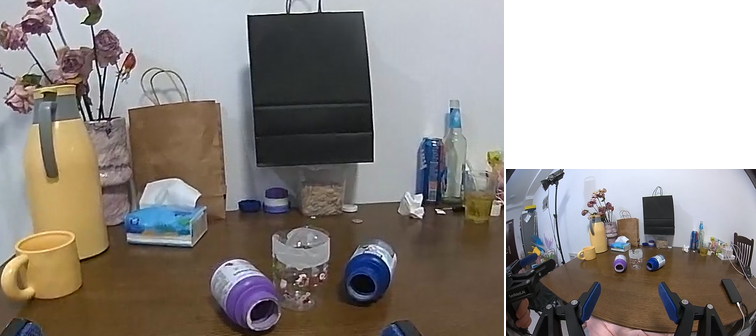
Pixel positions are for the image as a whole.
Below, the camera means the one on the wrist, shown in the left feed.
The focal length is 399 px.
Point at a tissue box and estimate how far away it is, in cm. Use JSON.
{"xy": [167, 223], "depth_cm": 71.7}
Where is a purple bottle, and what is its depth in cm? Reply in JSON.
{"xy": [245, 294], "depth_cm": 42.0}
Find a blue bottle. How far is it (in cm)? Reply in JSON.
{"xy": [370, 272], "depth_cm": 45.1}
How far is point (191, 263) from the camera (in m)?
0.648
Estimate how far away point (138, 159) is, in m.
0.896
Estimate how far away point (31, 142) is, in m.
0.633
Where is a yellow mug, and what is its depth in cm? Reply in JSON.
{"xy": [45, 273], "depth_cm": 52.3}
